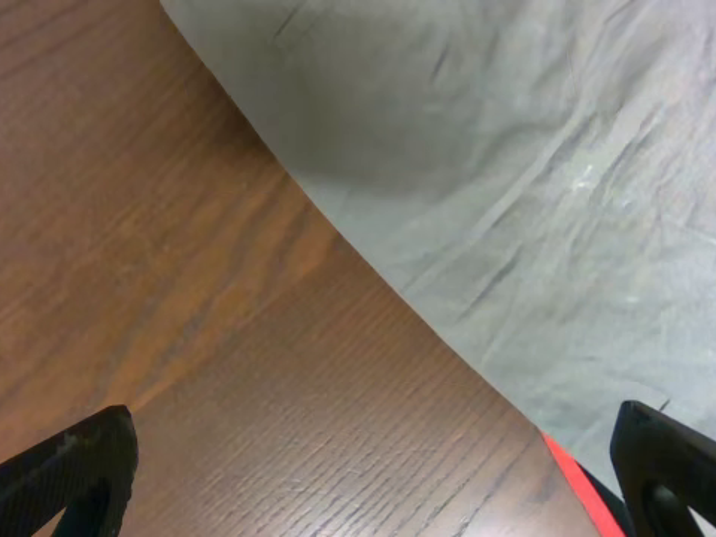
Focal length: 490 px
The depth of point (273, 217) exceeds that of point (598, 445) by 37 mm.
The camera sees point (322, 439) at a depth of 262 mm.
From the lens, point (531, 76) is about 240 mm away.
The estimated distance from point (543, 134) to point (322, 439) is 197 mm.
